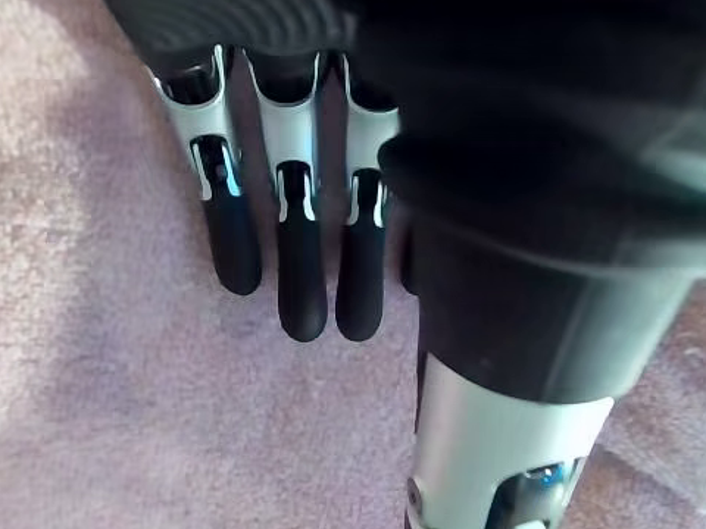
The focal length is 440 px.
The spot at (521, 459) has a depth from the camera of 0.065 m.
The spot at (165, 34) lies at roughly 0.077 m from the camera.
In this image, the depth of the spot at (440, 444) is roughly 0.072 m.
The spot at (241, 150) appears at a camera distance of 0.131 m.
